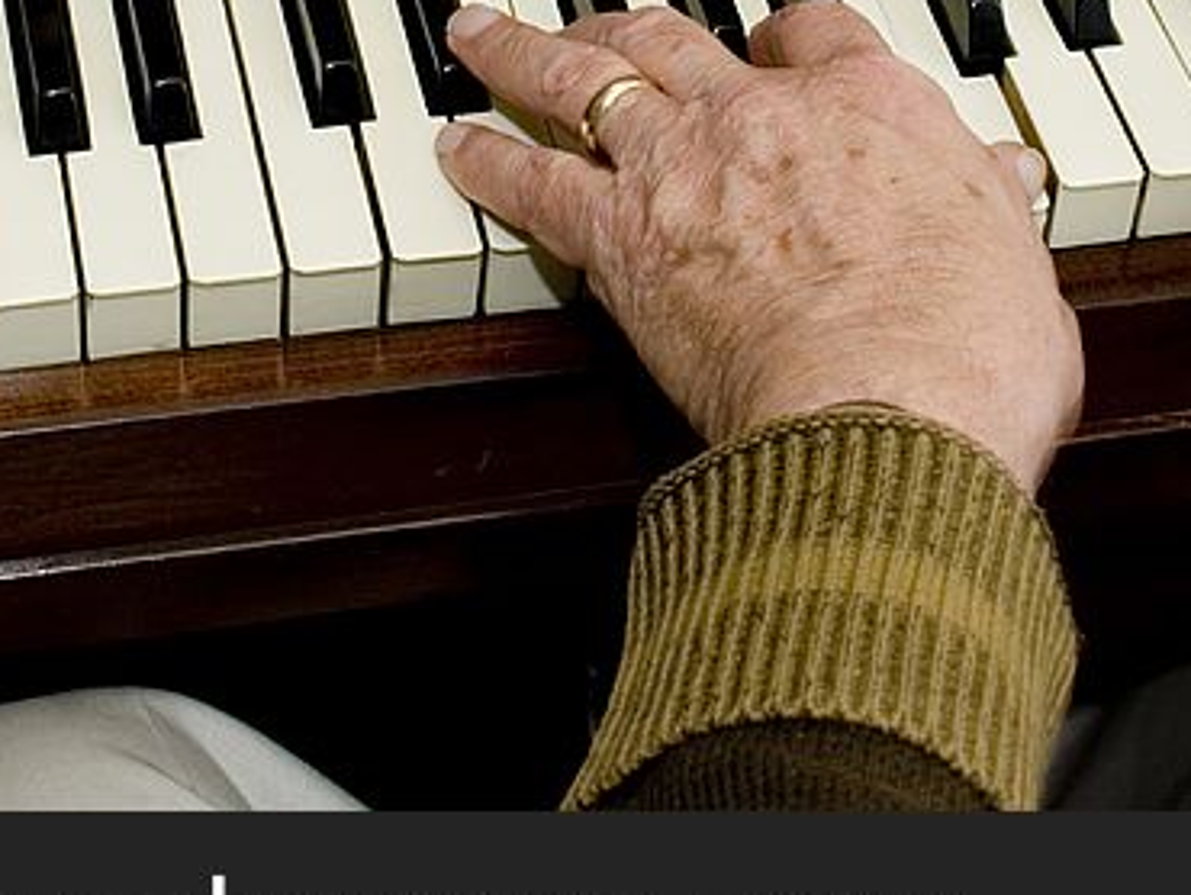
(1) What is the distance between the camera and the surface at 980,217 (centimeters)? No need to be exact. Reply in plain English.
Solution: From the lens, the surface at 980,217 is about 116 cm away.
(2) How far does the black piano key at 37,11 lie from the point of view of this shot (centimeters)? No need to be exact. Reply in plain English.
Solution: The z-distance from the camera to the black piano key at 37,11 is 120 cm.
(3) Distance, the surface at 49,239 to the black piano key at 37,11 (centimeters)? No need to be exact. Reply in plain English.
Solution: Straight-line distance, the surface at 49,239 to the black piano key at 37,11: 9 cm.
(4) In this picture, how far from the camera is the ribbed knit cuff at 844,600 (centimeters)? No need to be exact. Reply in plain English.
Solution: The depth of the ribbed knit cuff at 844,600 is 105 cm.
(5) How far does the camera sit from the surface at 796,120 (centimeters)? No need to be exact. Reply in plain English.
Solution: Relative to the camera, the surface at 796,120 sits at a depth of 117 cm.
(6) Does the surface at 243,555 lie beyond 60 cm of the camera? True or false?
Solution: true
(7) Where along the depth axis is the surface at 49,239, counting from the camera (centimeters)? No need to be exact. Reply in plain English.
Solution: The surface at 49,239 has a depth from the camera of 114 cm.
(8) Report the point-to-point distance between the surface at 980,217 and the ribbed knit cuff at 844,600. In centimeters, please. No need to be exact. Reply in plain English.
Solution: The direct distance between the surface at 980,217 and the ribbed knit cuff at 844,600 works out to 14 cm.
